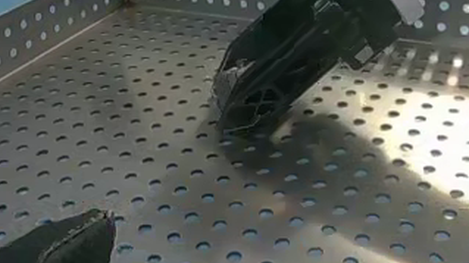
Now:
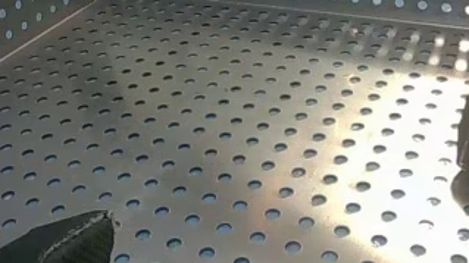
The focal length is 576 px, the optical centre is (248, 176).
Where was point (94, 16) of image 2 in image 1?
[109, 29]
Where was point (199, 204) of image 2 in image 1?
[200, 203]
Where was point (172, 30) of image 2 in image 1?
[182, 43]
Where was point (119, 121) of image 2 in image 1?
[128, 126]
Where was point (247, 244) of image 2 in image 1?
[241, 239]
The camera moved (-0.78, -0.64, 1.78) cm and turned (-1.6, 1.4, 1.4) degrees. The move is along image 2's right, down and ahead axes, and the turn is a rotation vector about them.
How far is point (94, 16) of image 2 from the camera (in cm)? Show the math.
In image 1: (109, 29)
Lens distortion: small
Corrected for the turn = (109, 29) rotated by (1.6, -1.4, -1.4) degrees = (89, 14)
Shift in x = 89 − 94 = -5 px, too small to triangulate
Estimated depth ≈ 41.5 cm
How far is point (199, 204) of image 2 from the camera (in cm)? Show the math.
In image 1: (200, 203)
Lens distortion: small
Corrected for the turn = (200, 203) rotated by (1.6, -1.4, -1.4) degrees = (186, 188)
Shift in y = 188 − 204 = -16 px
Pixels from centre = 188 − 176 = 12 px
Depth = (focal length × move down − pixels from centre × move ahead) / shift = (576 × (-0.64) − 12 × 1.78) / (-16) = (-368.64 − 21.36) / (-16) = -390 / (-16) = 24.4 cm
